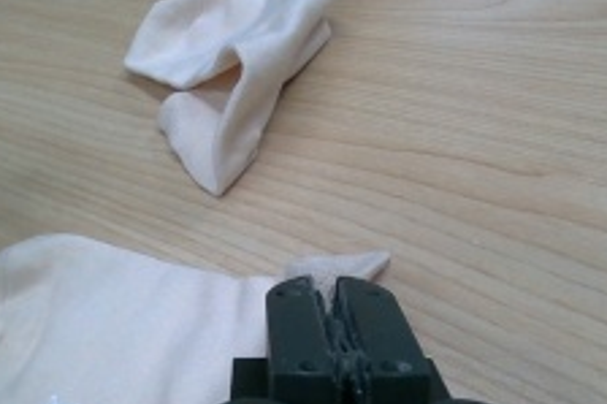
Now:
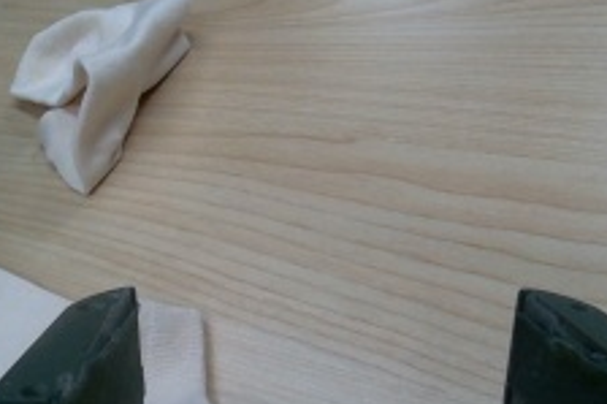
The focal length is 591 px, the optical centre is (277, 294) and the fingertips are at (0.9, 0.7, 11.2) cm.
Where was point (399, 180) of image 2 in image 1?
[603, 231]
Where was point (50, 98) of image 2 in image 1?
[174, 79]
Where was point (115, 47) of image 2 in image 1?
[265, 31]
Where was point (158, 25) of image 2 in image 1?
[310, 11]
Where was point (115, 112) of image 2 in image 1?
[258, 106]
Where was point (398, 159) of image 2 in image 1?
[600, 205]
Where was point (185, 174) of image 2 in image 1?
[334, 187]
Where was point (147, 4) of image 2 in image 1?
out of view
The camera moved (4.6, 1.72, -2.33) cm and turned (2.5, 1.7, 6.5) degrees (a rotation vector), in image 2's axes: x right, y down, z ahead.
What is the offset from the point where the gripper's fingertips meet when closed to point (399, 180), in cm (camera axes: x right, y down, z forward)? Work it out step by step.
In image 1: (603, 231)
Lens distortion: small
Corrected for the turn = (603, 231) rotated by (-2.5, -1.7, -6.5) degrees = (571, 223)
Parallax in x = 571 - 399 = 172 px
Pixels from centre = 571 - 277 = 294 px
Depth = (focal length * move right - pixels from centre * move ahead) / parallax = (591 * 4.6 - 294 * (-2.33)) / 172 = (2718.6 - (-685.02)) / 172 = 3403.62 / 172 = 19.8 cm
Right of the camera = (x - centre x) * depth / focal length = (399 - 277) * 19.8 / 591 = 4.1 cm
Down from the camera = (y - centre y) * depth / focal length = (180 - 294) * 19.8 / 591 = -3.8 cm
Offset = (right, down, depth) - fingertips = (4.1, -3.8, 19.8) - (0.9, 0.7, 11.2) = (3.2, -4.5, 8.6) cm
Between the fingers? no
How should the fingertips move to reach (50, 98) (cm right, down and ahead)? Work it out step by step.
In image 1: (174, 79)
Lens distortion: small
Corrected for the turn = (174, 79) rotated by (-2.5, -1.7, -6.5) degrees = (135, 120)
Parallax in x = 135 - 50 = 85 px
Pixels from centre = 135 - 277 = -142 px
Depth = (focal length * move right - pixels from centre * move ahead) / parallax = (591 * 4.6 - (-142) * (-2.33)) / 85 = (2718.6 - 330.86) / 85 = 2387.74 / 85 = 28.1 cm
Right of the camera = (x - centre x) * depth / focal length = (50 - 277) * 28.1 / 591 = -10.8 cm
Down from the camera = (y - centre y) * depth / focal length = (98 - 294) * 28.1 / 591 = -9.3 cm
Offset = (right, down, depth) - fingertips = (-10.8, -9.3, 28.1) - (0.9, 0.7, 11.2) = (-11.7, -10.0, 16.9) cm
Between the fingers? no
